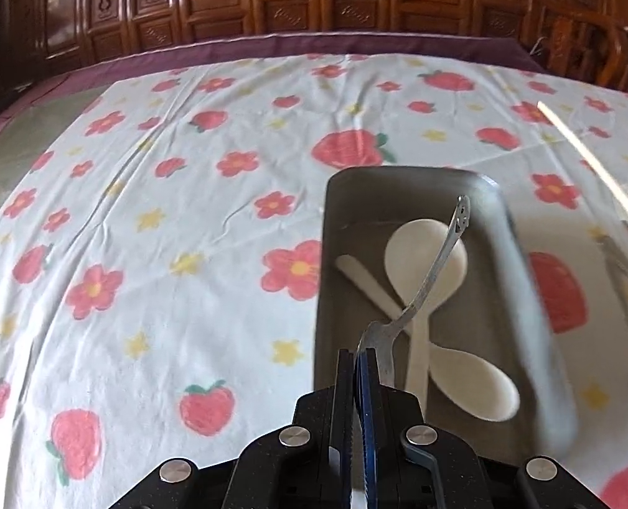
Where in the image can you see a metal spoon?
[423, 291]

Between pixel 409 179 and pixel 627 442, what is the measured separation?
0.24 metres

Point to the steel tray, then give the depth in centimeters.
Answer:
[535,340], 17.8 centimeters

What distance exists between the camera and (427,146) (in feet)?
1.22

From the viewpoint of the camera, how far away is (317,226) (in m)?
0.30

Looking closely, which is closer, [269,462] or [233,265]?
[269,462]

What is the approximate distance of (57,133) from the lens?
0.50m

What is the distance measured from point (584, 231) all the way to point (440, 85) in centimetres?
30.5

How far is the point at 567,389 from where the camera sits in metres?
0.14

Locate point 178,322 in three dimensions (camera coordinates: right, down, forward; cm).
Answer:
(-9.4, 4.6, 25.0)

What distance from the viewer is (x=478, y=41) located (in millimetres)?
968

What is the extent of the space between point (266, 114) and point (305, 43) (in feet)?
2.25

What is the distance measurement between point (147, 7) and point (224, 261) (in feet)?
4.26

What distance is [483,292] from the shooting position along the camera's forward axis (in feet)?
0.81

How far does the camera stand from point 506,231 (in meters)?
0.22

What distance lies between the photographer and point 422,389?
0.638 ft

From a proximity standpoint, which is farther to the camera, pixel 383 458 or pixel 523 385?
pixel 523 385

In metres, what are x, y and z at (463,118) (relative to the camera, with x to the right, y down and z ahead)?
(0.177, -0.166, 0.415)

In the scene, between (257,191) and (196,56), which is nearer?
(257,191)
